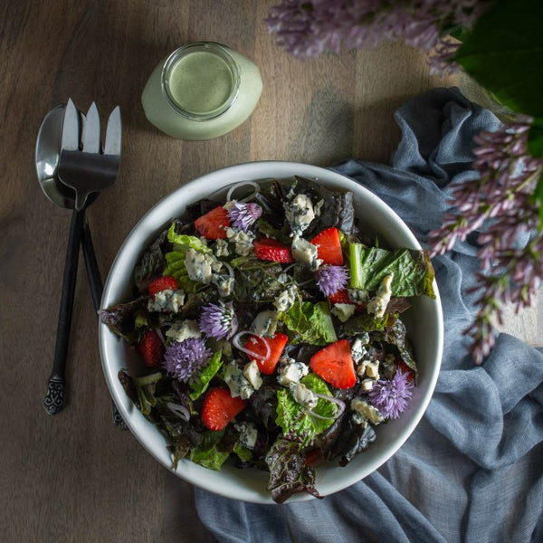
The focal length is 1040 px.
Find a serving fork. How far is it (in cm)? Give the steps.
Location: (87, 186)
Endpoints: (57, 412), (95, 105)
Span in the image = √((95 - 57)² + (412 - 105)²) = 309 px
Actual span ≈ 25.0 cm
Distance from the camera = focal length · actual span / span in the image = 1040 · 25.0 / 309 = 84.1 cm
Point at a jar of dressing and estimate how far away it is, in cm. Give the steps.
Location: (202, 91)
Endpoints: (143, 108), (260, 75)
Span in the image = √((260 - 143)² + (108 - 75)²) = 122 px
Actual span ≈ 9.7 cm
Distance from the camera = focal length · actual span / span in the image = 1040 · 9.7 / 122 = 82.7 cm
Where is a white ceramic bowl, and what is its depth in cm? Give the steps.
Location: (414, 321)
Endpoints: (120, 248), (419, 419)
Span in the image = √((419 - 120)² + (419 - 248)²) = 344 px
Actual span ≈ 26.1 cm
Distance from the camera = focal length · actual span / span in the image = 1040 · 26.1 / 344 = 78.9 cm
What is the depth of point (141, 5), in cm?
87.5
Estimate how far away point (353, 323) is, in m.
0.77
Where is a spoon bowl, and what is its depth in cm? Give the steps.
Location: (52, 159)
Endpoints: (49, 111), (57, 204)
Span in the image = √((57 - 49)² + (204 - 111)²) = 93 px
Actual span ≈ 7.7 cm
Distance from the camera = focal length · actual span / span in the image = 1040 · 7.7 / 93 = 86.1 cm
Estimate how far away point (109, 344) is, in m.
0.78
